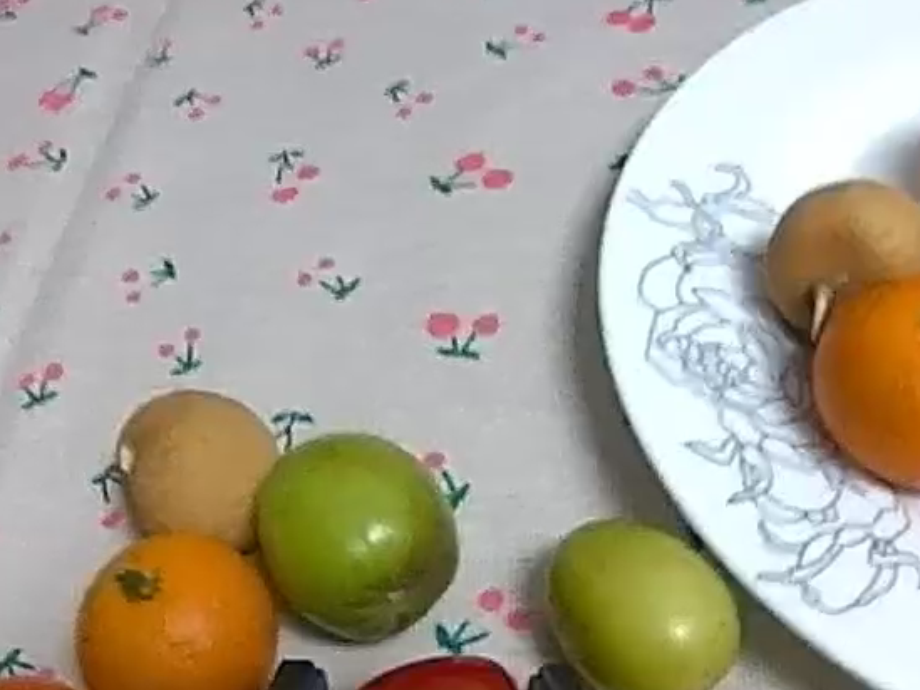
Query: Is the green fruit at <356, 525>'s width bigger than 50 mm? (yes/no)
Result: no
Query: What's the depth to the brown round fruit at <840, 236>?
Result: Around 193 mm.
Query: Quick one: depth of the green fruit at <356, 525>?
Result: Roughly 182 mm from the viewpoint.
